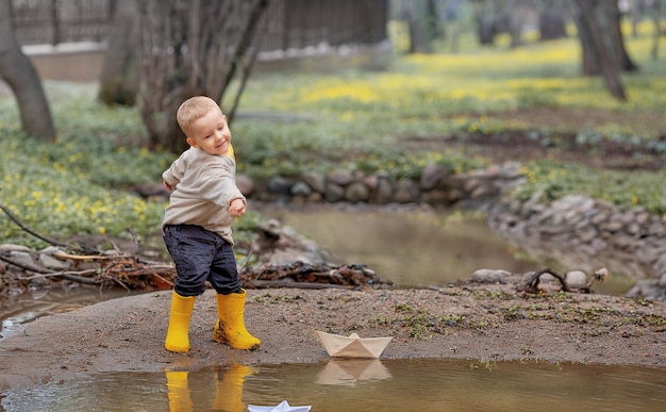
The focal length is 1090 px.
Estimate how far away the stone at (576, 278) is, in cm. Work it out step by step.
Opposite edges: (564, 279), (587, 279)
True size ≈ 17.1 cm
Size in pixels = 587 - 564 = 23 px
Distance = focal length · true size / size in pixels = 1090 · 17.1 / 23 = 810.4 cm
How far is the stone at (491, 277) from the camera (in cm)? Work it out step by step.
Opposite edges: (471, 275), (510, 276)
True size ≈ 29.0 cm
Size in pixels = √((510 - 471)² + (276 - 275)²) = 39 px
Distance = focal length · true size / size in pixels = 1090 · 29.0 / 39 = 810.5 cm
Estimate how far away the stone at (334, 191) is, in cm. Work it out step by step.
Opposite edges: (324, 192), (344, 192)
True size ≈ 25.0 cm
Size in pixels = 344 - 324 = 20 px
Distance = focal length · true size / size in pixels = 1090 · 25.0 / 20 = 1362.5 cm
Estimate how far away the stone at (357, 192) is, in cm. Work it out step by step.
Opposite edges: (345, 192), (369, 192)
True size ≈ 30.0 cm
Size in pixels = 369 - 345 = 24 px
Distance = focal length · true size / size in pixels = 1090 · 30.0 / 24 = 1362.5 cm
